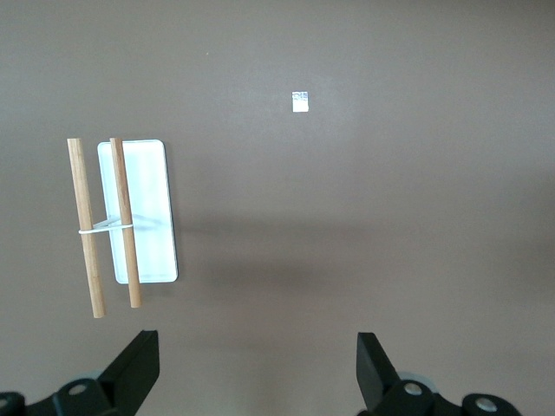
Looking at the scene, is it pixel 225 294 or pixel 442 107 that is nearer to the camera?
pixel 442 107

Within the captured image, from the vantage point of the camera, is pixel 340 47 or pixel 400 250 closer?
pixel 340 47

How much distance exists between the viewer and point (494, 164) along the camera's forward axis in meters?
0.548

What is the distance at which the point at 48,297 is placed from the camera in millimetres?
595

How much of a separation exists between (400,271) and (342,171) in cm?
20.3

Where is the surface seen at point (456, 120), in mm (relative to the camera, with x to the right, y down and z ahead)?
(284, -146, 537)

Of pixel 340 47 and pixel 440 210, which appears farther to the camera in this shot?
pixel 440 210

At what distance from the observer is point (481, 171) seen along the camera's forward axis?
55.1 cm

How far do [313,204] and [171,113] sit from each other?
0.900 ft

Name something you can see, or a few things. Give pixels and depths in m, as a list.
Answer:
- white tray (147,213): 0.561 m

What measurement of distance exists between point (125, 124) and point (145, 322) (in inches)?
13.68

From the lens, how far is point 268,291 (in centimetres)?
59.1

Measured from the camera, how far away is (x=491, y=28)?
51.2cm

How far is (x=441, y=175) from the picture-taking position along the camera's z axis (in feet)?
1.811

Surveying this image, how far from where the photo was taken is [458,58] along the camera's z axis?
20.45 inches

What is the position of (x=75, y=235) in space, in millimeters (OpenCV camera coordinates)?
(-353, 41, 574)

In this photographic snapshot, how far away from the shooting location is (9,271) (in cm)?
58.6

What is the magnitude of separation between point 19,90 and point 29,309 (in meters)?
0.378
